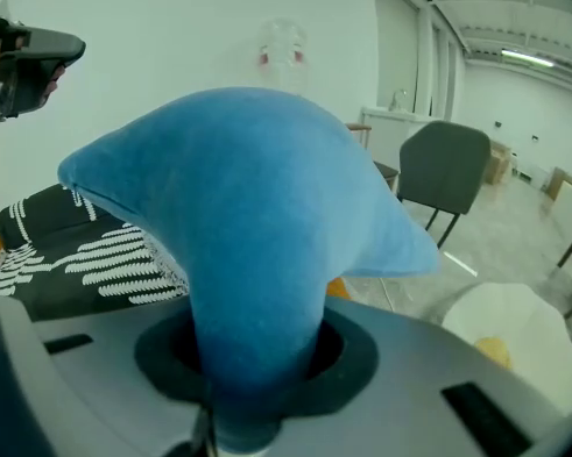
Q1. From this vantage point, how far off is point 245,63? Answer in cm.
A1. 74.8 cm

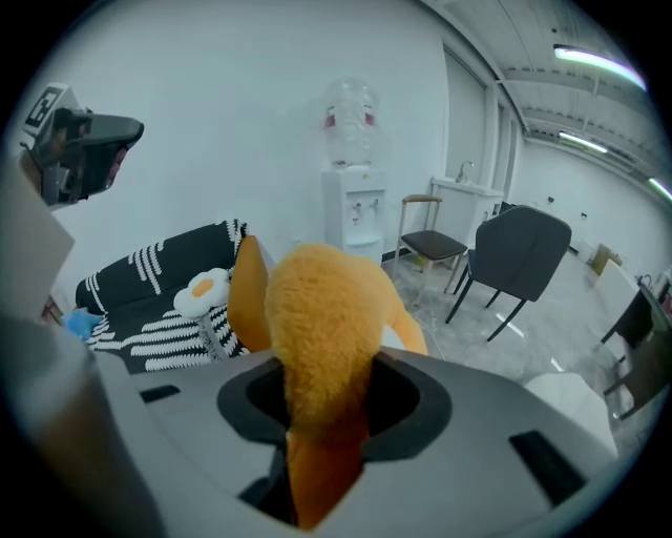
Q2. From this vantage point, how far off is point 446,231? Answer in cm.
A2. 131.3 cm

